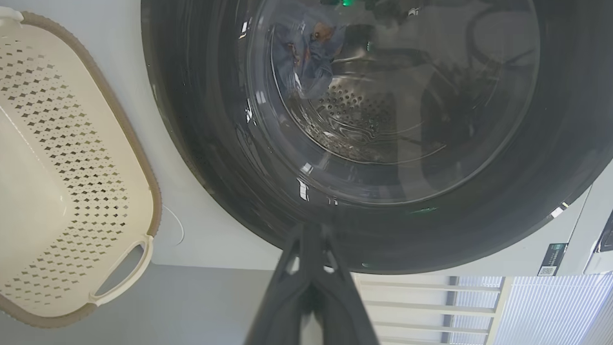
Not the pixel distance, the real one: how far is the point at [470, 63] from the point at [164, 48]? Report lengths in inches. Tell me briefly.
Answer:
Around 12 inches, point to point.
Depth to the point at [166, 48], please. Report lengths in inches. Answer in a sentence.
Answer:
The point at [166, 48] sits about 12 inches away.
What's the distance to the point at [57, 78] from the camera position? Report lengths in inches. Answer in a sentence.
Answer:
It's 15 inches away.
